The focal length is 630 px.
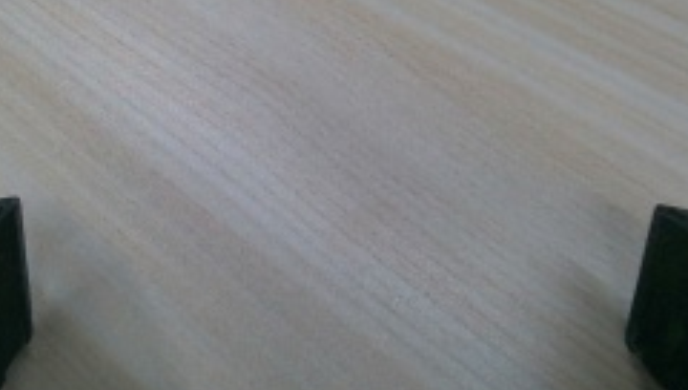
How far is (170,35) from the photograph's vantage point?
0.392 ft

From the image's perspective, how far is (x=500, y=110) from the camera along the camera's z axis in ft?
0.40

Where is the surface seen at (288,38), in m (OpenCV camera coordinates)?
(-0.011, -0.031, 0.122)

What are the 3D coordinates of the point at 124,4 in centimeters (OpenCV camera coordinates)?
(-4.5, -3.9, 12.2)

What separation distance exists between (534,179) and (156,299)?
68mm

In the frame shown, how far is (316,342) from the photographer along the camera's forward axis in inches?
3.86

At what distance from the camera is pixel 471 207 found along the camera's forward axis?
111 mm

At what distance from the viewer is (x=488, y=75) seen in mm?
124

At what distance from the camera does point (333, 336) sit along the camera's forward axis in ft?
0.32

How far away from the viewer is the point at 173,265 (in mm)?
101

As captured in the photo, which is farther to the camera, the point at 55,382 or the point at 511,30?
the point at 511,30

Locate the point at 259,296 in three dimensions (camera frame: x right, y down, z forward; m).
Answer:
(-0.014, 0.016, 0.100)

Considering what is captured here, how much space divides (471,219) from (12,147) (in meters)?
0.08

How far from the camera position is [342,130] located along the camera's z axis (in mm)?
115

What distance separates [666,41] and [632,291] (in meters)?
0.06

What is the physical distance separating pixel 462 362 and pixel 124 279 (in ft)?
0.18

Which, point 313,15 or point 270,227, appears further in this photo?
point 313,15

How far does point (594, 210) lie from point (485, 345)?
3.2cm

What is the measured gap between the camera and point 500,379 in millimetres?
99

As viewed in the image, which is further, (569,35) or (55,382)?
(569,35)
